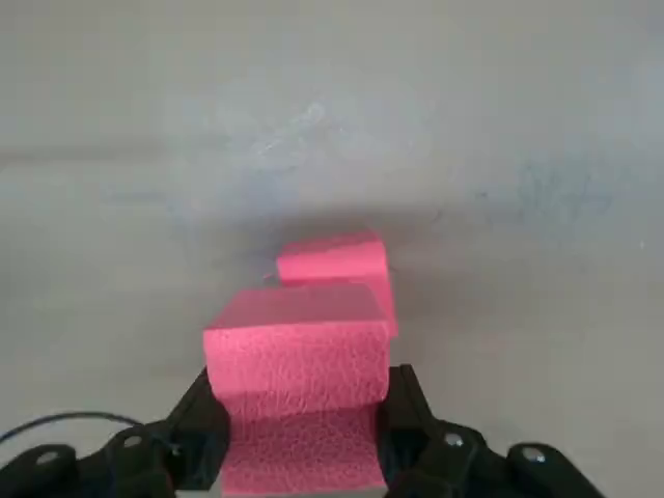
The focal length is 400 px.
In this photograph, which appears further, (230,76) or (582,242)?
(582,242)

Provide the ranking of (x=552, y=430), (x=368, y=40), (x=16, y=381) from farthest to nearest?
(x=552, y=430)
(x=16, y=381)
(x=368, y=40)

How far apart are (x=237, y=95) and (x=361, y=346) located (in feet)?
0.691

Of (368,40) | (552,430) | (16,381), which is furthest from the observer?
(552,430)

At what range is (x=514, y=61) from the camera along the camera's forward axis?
26.7 cm

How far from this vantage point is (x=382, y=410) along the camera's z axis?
11.3cm

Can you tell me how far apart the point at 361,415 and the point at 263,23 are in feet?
0.809

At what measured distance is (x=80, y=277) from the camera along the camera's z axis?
27.9 centimetres

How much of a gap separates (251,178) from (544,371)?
26.2cm

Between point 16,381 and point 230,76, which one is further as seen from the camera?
point 16,381

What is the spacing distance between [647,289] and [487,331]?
125 millimetres

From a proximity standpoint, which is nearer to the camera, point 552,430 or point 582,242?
point 582,242

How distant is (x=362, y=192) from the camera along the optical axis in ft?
0.911

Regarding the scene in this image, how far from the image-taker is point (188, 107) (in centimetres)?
26.3

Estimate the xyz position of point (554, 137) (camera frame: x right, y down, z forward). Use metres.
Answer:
(0.152, -0.081, 0.277)

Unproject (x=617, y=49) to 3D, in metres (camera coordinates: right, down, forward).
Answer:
(0.191, -0.138, 0.269)

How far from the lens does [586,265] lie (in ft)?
0.961

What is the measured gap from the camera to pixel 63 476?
84mm

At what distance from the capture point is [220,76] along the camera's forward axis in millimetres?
261

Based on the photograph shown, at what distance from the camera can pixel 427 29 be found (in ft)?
0.858

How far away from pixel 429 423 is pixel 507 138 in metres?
0.233

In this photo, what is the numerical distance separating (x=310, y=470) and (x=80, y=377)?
0.250 m

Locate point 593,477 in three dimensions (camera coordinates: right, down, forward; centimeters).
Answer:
(21.1, 18.3, 32.4)
